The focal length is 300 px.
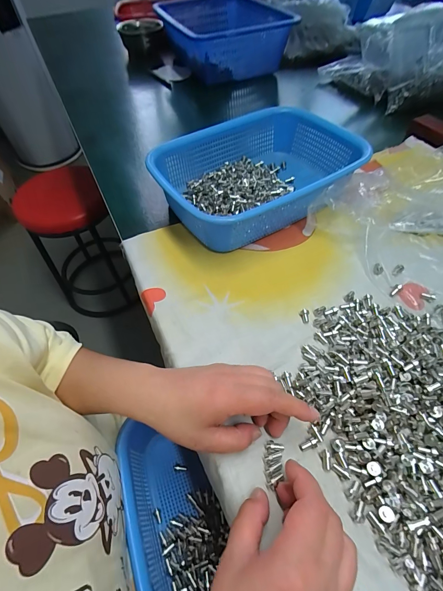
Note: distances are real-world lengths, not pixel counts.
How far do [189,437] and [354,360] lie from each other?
0.18 meters

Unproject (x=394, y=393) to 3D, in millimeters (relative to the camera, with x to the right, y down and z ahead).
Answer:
(159, 91, 278)

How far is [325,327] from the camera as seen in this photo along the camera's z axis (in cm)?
33.3

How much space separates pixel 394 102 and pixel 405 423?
63.7cm

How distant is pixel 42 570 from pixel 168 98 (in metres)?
0.95

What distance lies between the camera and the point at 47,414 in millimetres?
230

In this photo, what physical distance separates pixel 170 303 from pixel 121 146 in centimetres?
44.5

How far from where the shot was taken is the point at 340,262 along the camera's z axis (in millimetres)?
398

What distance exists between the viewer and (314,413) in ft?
0.79

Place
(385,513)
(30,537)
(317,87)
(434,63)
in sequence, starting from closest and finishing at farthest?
(30,537) < (385,513) < (434,63) < (317,87)

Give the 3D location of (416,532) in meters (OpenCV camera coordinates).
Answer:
(0.143, 0.176, 0.218)

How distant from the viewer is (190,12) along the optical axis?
85.0 centimetres

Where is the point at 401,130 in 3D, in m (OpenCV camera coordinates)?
(0.376, -0.343, 0.655)

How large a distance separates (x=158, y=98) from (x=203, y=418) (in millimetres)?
855

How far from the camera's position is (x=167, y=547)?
0.32 m

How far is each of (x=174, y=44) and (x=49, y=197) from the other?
1.829 feet

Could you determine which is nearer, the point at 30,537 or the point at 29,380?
the point at 30,537

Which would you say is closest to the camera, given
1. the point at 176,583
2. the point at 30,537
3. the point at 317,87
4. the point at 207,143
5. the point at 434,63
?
the point at 30,537

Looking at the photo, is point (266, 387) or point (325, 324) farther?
point (325, 324)

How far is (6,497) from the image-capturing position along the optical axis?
178mm

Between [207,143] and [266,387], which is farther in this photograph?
[207,143]

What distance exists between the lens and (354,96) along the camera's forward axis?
69.7 centimetres

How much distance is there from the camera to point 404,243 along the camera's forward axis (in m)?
0.41
